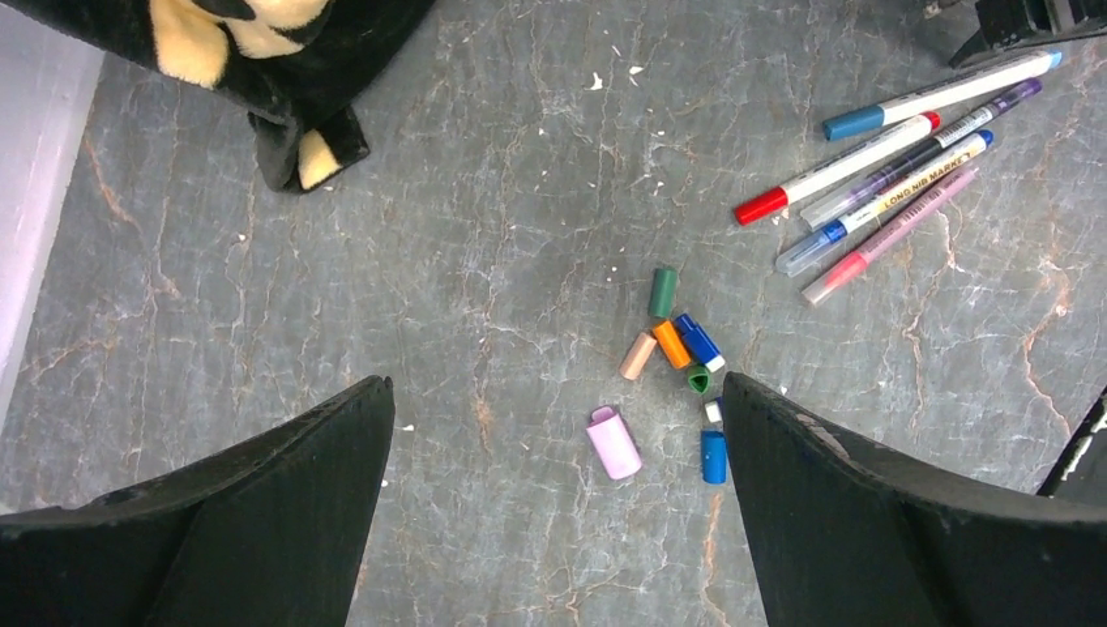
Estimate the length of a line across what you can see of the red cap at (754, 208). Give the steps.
Physical size ≈ 3.1 cm
Endpoints: (736, 218), (784, 194)
Size in the image = √((784 - 736)² + (218 - 194)²) = 54 px
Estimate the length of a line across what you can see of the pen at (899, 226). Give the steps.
Physical size ≈ 11.7 cm
Endpoints: (809, 300), (974, 167)
Size in the image = √((974 - 809)² + (300 - 167)²) = 212 px
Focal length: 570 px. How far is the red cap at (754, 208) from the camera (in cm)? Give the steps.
Depth = focal length × physical size / size in the image = 570 × 3.1 / 54 = 32.7 cm
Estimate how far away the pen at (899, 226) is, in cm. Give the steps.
Depth = focal length × physical size / size in the image = 570 × 11.7 / 212 = 31.5 cm
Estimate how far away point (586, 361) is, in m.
0.38
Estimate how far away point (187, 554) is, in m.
0.07
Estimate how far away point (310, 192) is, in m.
0.40
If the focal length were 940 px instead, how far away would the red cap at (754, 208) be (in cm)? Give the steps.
Depth = focal length × physical size / size in the image = 940 × 3.1 / 54 = 54.0 cm
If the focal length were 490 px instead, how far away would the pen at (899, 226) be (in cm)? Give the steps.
Depth = focal length × physical size / size in the image = 490 × 11.7 / 212 = 27.0 cm
